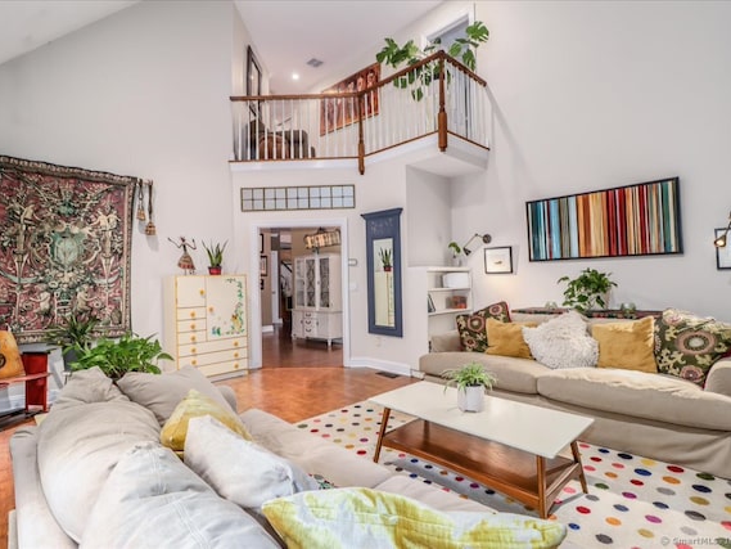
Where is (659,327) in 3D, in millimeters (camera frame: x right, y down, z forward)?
(2338, 418, 3024)

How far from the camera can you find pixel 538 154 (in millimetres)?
4578

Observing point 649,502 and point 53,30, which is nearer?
point 649,502

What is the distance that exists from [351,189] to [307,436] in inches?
158

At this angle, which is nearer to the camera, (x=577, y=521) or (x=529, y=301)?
(x=577, y=521)

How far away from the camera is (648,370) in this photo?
2926mm

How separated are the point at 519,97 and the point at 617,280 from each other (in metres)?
2.50

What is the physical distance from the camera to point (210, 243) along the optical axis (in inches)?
200

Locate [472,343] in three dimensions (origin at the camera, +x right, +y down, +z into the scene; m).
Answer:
(1.07, 0.70, 3.82)

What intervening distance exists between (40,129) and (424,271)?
14.5ft

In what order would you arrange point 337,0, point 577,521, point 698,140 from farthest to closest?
point 337,0 → point 698,140 → point 577,521

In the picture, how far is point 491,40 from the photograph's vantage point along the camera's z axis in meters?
5.03

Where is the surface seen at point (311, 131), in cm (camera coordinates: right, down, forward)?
(-103, -273, 726)

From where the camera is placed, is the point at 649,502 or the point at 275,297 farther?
the point at 275,297

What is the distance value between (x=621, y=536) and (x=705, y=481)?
89 centimetres

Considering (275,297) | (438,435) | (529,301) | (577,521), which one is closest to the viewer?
(577,521)

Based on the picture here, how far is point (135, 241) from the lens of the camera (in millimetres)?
4553

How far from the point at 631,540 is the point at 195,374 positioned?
7.44ft

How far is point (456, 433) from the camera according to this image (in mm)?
2480

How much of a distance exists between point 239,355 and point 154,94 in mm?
3438

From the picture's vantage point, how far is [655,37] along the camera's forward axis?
3.74 meters

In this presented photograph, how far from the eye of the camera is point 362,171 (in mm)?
5257

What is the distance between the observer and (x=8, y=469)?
2.56m
